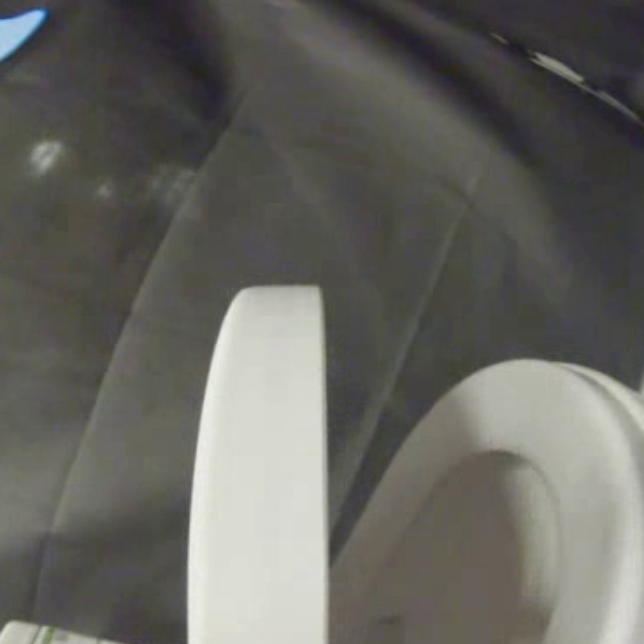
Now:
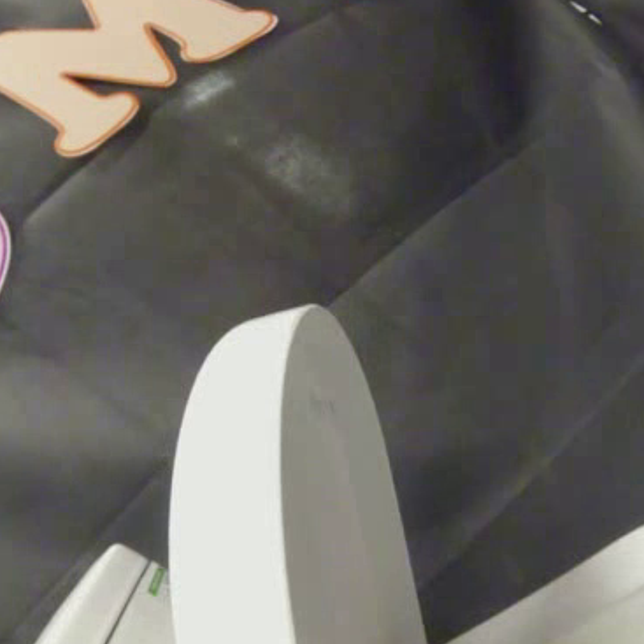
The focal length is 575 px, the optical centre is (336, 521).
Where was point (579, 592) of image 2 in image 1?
[387, 525]
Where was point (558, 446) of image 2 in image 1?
[400, 373]
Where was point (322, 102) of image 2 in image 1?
[16, 178]
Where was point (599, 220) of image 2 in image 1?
[328, 145]
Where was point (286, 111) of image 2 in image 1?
out of view
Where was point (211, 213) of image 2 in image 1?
out of view
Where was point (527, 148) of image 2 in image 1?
[221, 117]
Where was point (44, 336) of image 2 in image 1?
out of view
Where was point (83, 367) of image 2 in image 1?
out of view
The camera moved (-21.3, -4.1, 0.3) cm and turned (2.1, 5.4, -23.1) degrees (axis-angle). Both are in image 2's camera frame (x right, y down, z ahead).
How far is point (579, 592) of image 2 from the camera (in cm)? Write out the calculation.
In image 1: (387, 525)
Lens distortion: too large to triangulate
Estimated depth ≈ 44.7 cm
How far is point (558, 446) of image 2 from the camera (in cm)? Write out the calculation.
In image 1: (400, 373)
Lens distortion: too large to triangulate
Estimated depth ≈ 74.0 cm
